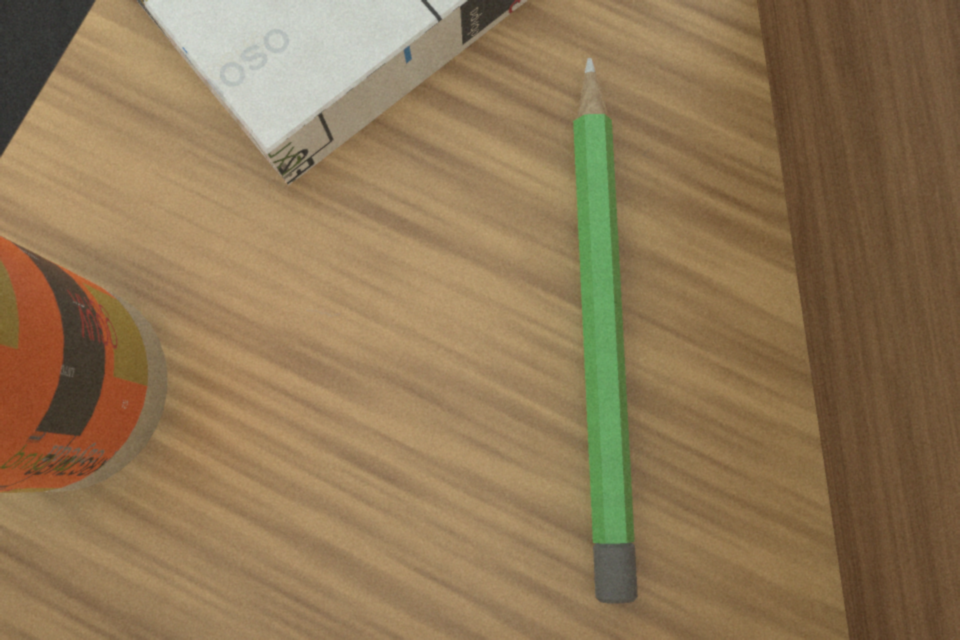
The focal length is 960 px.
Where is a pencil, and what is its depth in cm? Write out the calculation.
Pixel: (604, 349)
Edge pixels: (589, 58), (616, 603)
Apparent size = √((616 − 589)² + (603 − 58)²) = 546 px
Actual size ≈ 14.3 cm
Depth = focal length × actual size / apparent size = 960 × 14.3 / 546 = 25.1 cm
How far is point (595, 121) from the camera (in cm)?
25.4
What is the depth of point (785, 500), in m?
0.247
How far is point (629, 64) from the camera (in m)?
0.267
